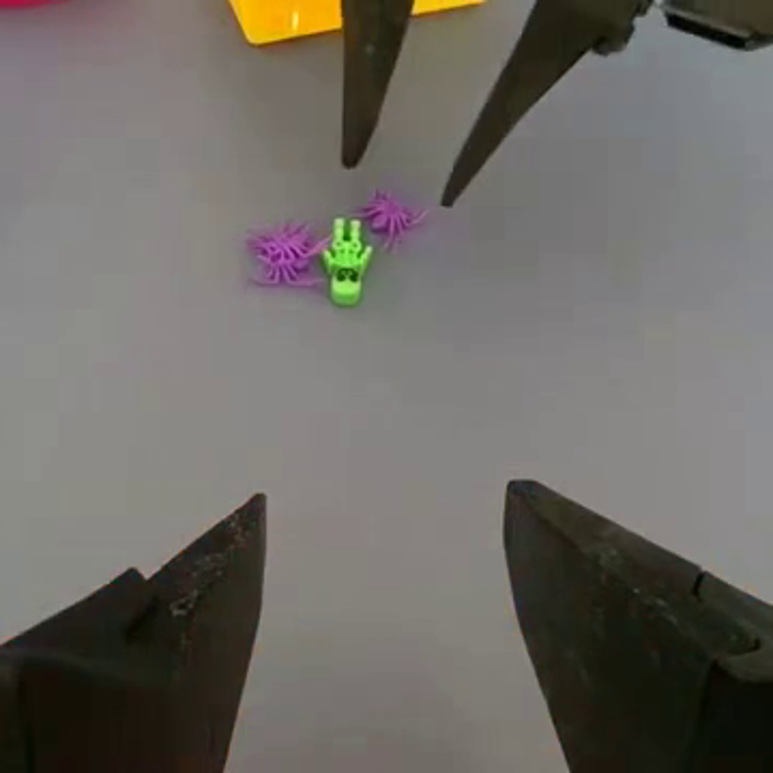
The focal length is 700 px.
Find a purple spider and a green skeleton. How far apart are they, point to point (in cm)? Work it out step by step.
Purple spider: at (282, 245), depth ≈ 26.8 cm
Green skeleton: at (348, 254), depth ≈ 26.5 cm
Offset across the image ≈ 2.6 cm
Depth offset = 26.8 - 26.5 = 0.3 cm
Straight-line distance = √(offset across the image² + depth offset²) = √(2.6² + 0.3²) = 2.6 cm
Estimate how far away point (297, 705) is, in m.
0.212
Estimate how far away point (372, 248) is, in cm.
27.9
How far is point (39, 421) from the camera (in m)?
0.239
